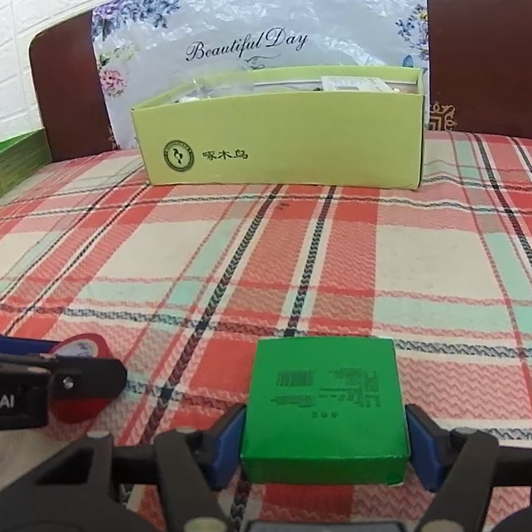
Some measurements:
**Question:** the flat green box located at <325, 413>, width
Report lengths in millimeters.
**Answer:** 53 millimeters.

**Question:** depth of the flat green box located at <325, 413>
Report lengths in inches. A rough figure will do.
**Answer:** 5 inches.

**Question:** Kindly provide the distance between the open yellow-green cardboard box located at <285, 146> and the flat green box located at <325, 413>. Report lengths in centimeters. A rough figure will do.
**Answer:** 27 centimeters.

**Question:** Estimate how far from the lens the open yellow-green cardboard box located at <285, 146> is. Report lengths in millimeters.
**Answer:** 331 millimeters.

